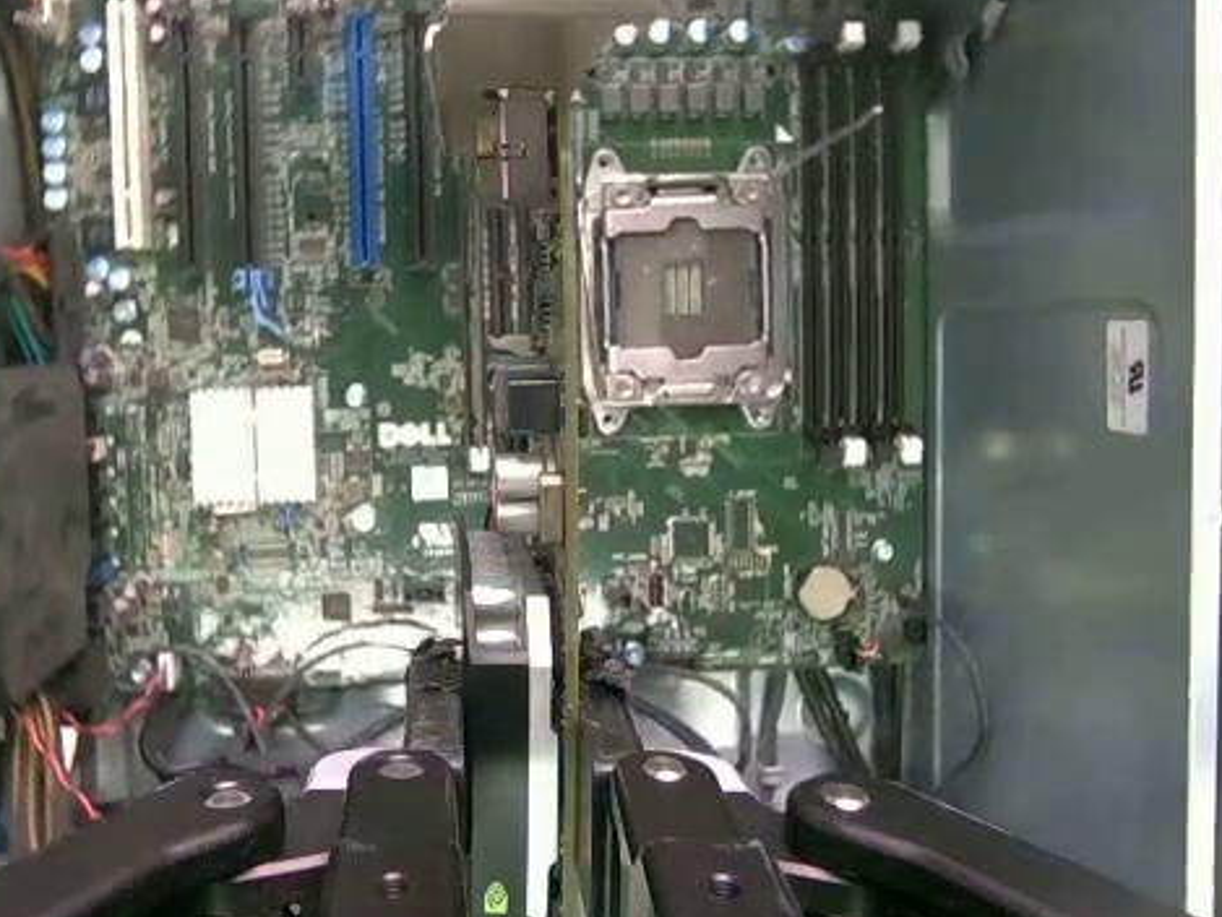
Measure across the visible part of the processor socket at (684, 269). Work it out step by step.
Actual span ~ 8.3 cm
Edges: (682, 176), (688, 405)
Span in the image = sqrt((688 - 682)**2 + (405 - 176)**2) = 229 px
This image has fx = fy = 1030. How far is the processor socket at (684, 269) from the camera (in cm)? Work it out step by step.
Depth = focal length * actual span / span in the image = 1030 * 8.3 / 229 = 37.3 cm
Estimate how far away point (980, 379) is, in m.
0.347
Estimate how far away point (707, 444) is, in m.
0.380
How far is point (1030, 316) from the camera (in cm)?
31.7
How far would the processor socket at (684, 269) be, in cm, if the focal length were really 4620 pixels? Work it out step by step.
Depth = focal length * actual span / span in the image = 4620 * 8.3 / 229 = 167.4 cm
